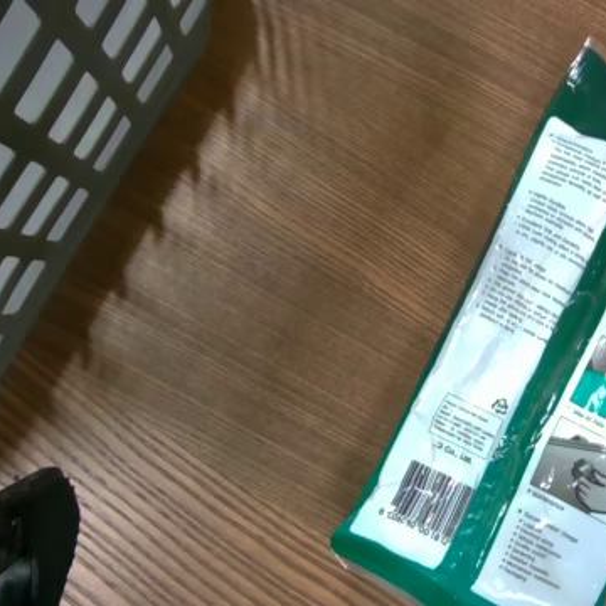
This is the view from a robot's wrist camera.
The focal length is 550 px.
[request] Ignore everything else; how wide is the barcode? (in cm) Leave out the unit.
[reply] 3.6
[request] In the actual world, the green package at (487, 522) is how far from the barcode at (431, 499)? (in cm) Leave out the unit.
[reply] 3.1
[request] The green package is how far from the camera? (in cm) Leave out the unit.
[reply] 27.0
